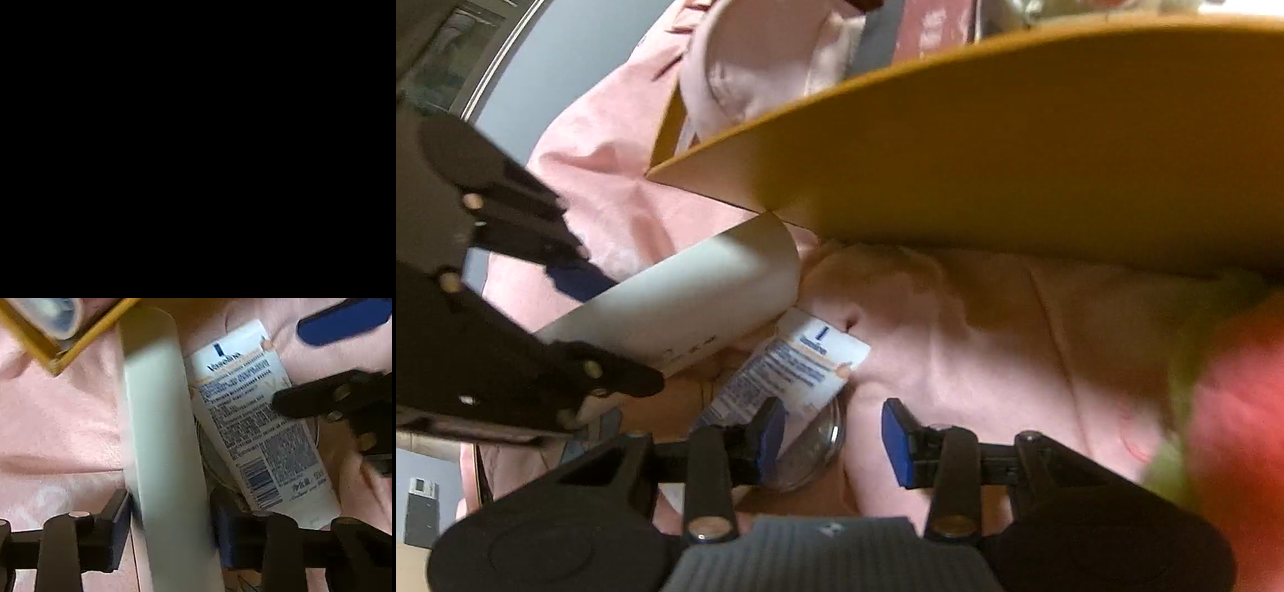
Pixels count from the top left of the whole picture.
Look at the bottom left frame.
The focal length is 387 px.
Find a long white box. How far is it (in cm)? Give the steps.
Position in the image: (165, 435)
Edge pixels: (134, 464), (200, 452)
Size in pixels = √((200 - 134)² + (464 - 452)²) = 67 px
Physical size ≈ 2.4 cm
Depth = focal length · physical size / size in pixels = 387 · 2.4 / 67 = 13.9 cm
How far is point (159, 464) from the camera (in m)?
0.133
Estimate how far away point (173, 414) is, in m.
0.140
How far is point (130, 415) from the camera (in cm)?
13.9
